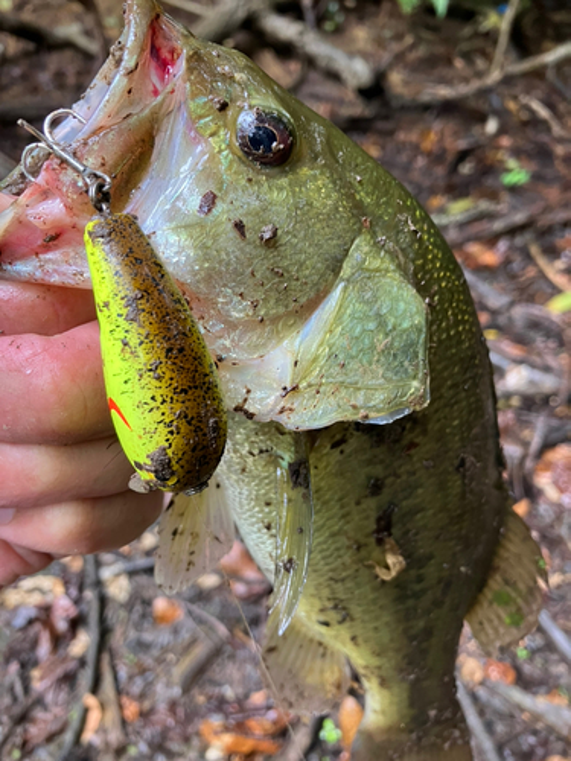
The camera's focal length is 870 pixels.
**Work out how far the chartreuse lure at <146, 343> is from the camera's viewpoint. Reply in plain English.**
The depth of the chartreuse lure at <146, 343> is 18cm.

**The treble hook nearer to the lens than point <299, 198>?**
yes

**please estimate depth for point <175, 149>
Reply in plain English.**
From the lens, point <175, 149> is about 21cm away.

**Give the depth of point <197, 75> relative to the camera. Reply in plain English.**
As far as I can tell, point <197, 75> is 21cm from the camera.

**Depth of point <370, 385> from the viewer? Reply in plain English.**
From where the picture was taken, point <370, 385> is about 23cm away.

